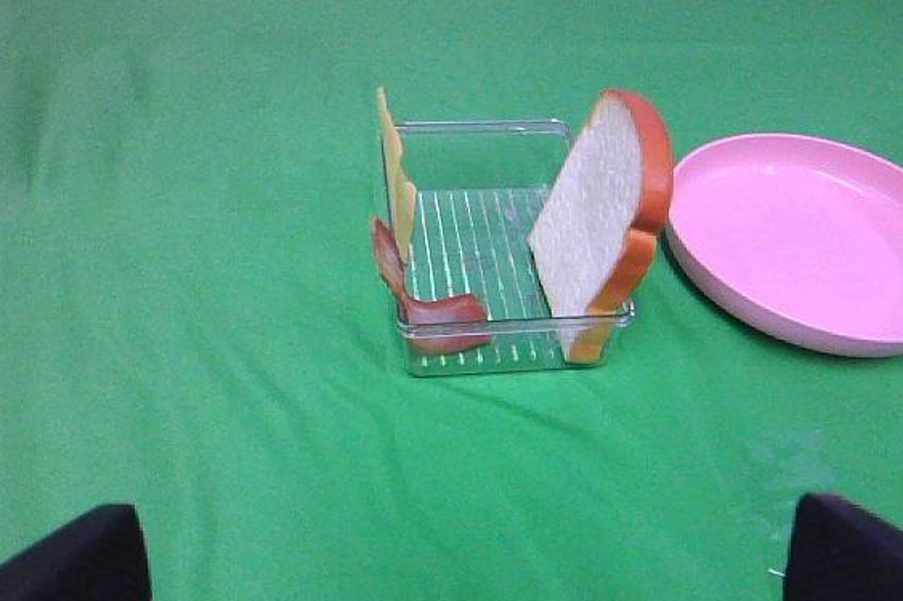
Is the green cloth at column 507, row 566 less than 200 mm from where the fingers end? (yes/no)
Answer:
no
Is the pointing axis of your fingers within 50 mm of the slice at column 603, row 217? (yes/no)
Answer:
no
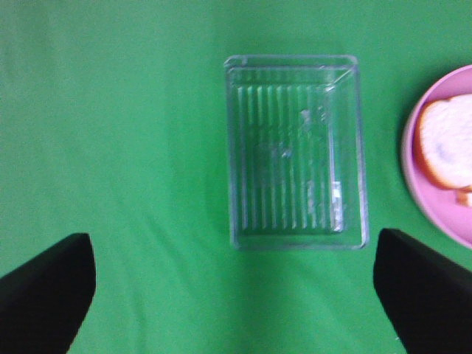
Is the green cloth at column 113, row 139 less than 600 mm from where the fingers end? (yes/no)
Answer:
yes
